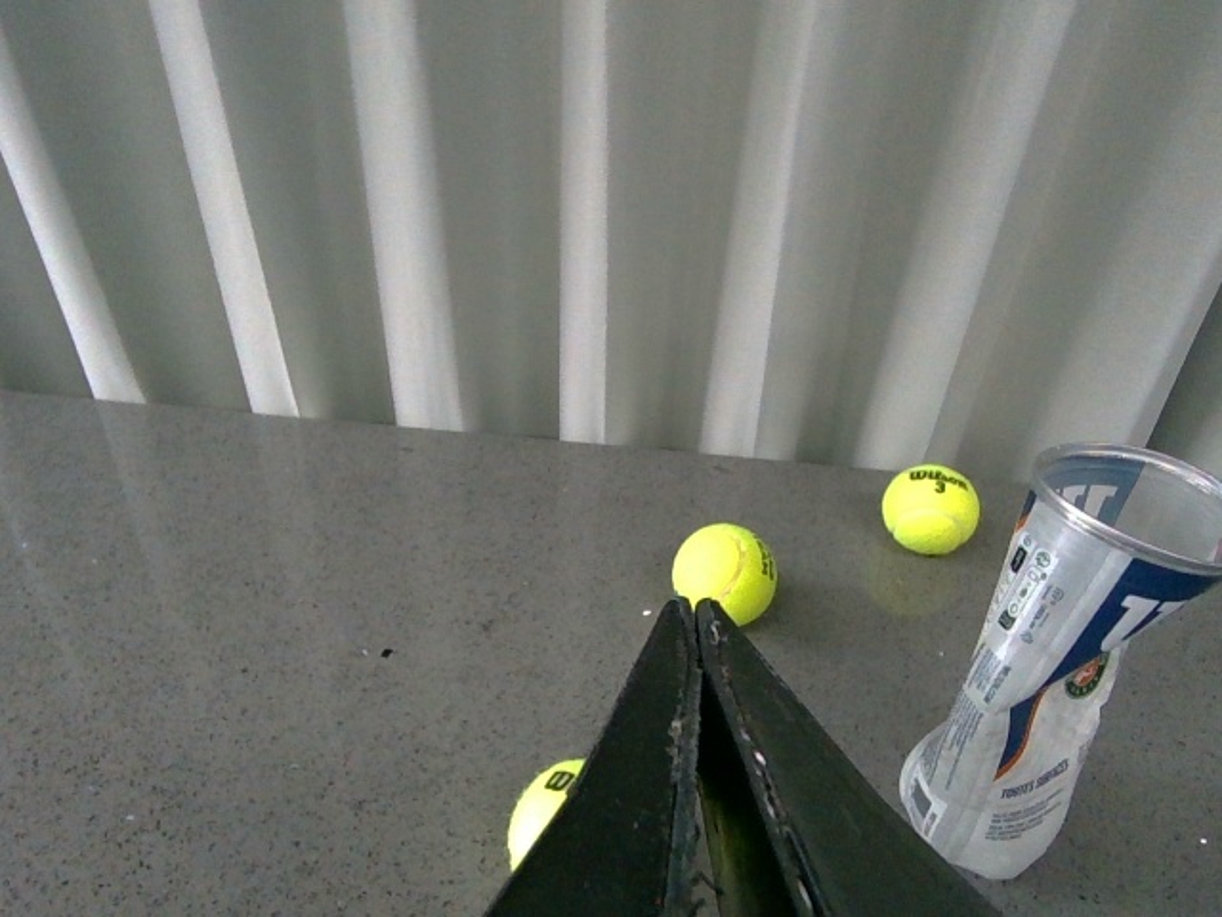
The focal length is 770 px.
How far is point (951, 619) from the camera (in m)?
0.53
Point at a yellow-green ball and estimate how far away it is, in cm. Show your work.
Pixel: (930, 505)
Endpoints: (883, 510), (978, 510)
Size in pixels = 978 - 883 = 95 px
Real size: about 6.8 cm
Depth = focal length * real size / size in pixels = 770 * 6.8 / 95 = 55.1 cm
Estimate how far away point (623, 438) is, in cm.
70.8
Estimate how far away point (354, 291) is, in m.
0.68
